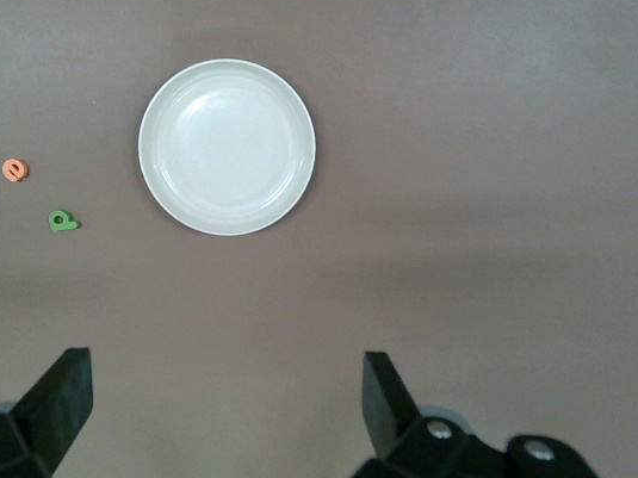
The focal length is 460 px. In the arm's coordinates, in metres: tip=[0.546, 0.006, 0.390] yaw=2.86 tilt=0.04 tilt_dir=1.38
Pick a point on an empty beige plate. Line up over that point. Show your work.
Empty beige plate: pixel (227, 147)
Where the gripper would land: (248, 192)
Error right in the picture ≈ -0.024 m
Error up in the picture ≈ 0.053 m
Picture right, in the arm's axes = (cos(yaw), sin(yaw)) = (cos(2.86), sin(2.86)) = (-0.961, 0.278)
Picture up, in the arm's axes = (-sin(yaw), cos(yaw)) = (-0.278, -0.961)
Move = error right × picture right + error up × picture up = -0.024 × (-0.961, 0.278) + 0.053 × (-0.278, -0.961) = (0.008, -0.058) m
Target = tip + move = (0.546, 0.006) + (0.008, -0.058) = (0.554, -0.052) m
Distance to move = √(0.008² + (-0.058)²) = 0.059 m
Already lined up (within 0.02 m)? 0.059 ≥ 0.02, so no
